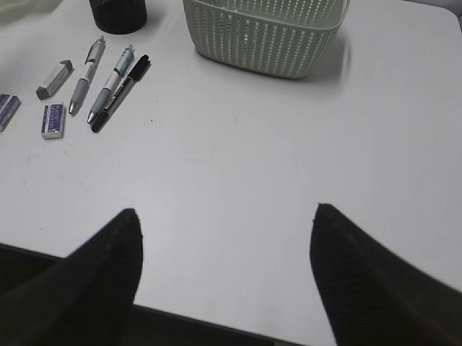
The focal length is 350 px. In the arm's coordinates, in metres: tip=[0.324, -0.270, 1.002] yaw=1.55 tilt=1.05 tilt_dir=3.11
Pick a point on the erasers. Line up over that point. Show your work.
Erasers: at (54, 119)
Where the gripper would land: (221, 343)
Gap right in the image ~ -0.192 m
Gap up in the image ~ 0.232 m
Image right, in the arm's axes = (cos(yaw), sin(yaw)) = (cos(1.55), sin(1.55)) = (0.021, 1.000)
Image up, in the arm's axes = (-sin(yaw), cos(yaw)) = (-1.000, 0.021)
Move = gap right * image right + gap up * image up = -0.192 * (0.021, 1.000) + 0.232 * (-1.000, 0.021) = (-0.236, -0.187) m
Target = tip + move = (0.324, -0.270) + (-0.236, -0.187) = (0.088, -0.457) m
Distance to move = sqrt((-0.236)**2 + (-0.187)**2) = 0.301 m
Lined up before the move (within 0.02 m)? 0.301 >= 0.02, so no
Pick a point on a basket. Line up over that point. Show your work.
Basket: at (267, 32)
Where the gripper would land: (221, 343)
Gap right in the image ~ 0.054 m
Gap up in the image ~ 0.319 m
Image right, in the arm's axes = (cos(yaw), sin(yaw)) = (cos(1.55), sin(1.55)) = (0.021, 1.000)
Image up, in the arm's axes = (-sin(yaw), cos(yaw)) = (-1.000, 0.021)
Move = gap right * image right + gap up * image up = 0.054 * (0.021, 1.000) + 0.319 * (-1.000, 0.021) = (-0.318, 0.061) m
Target = tip + move = (0.324, -0.270) + (-0.318, 0.061) = (0.006, -0.209) m
Distance to move = sqrt((-0.318)**2 + 0.061**2) = 0.324 m
Lined up before the move (within 0.02 m)? 0.324 >= 0.02, so no
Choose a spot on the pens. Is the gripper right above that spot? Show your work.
Pens: at (111, 83)
Where the gripper would land: (221, 343)
Gap right in the image ~ -0.139 m
Gap up in the image ~ 0.296 m
Image right, in the arm's axes = (cos(yaw), sin(yaw)) = (cos(1.55), sin(1.55)) = (0.021, 1.000)
Image up, in the arm's axes = (-sin(yaw), cos(yaw)) = (-1.000, 0.021)
Move = gap right * image right + gap up * image up = -0.139 * (0.021, 1.000) + 0.296 * (-1.000, 0.021) = (-0.299, -0.133) m
Target = tip + move = (0.324, -0.270) + (-0.299, -0.133) = (0.025, -0.403) m
Distance to move = sqrt((-0.299)**2 + (-0.133)**2) = 0.327 m
Lined up (within 0.02 m)? 0.327 >= 0.02, so no
